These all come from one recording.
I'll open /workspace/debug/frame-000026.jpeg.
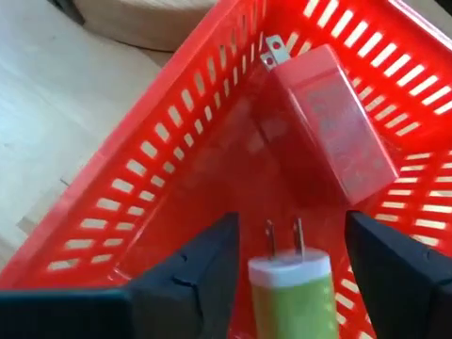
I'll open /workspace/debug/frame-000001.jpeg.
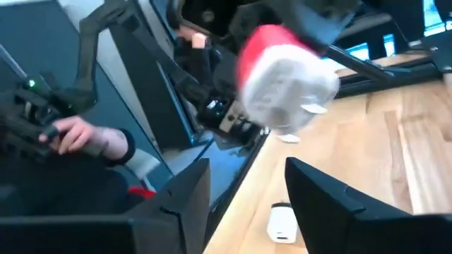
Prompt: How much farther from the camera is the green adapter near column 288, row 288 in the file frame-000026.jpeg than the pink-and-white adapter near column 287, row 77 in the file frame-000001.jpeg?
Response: 3.2 centimeters

